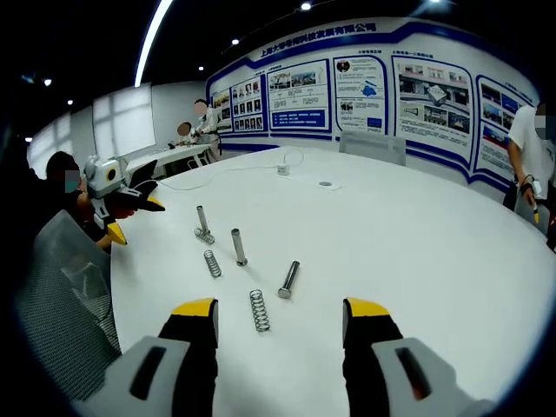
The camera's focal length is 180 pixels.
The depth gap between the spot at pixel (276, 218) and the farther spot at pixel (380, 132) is 4.5 feet.
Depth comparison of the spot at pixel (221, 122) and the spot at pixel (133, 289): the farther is the spot at pixel (221, 122).
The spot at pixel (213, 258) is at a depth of 0.9 feet.
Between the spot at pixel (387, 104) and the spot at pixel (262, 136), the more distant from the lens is the spot at pixel (262, 136).
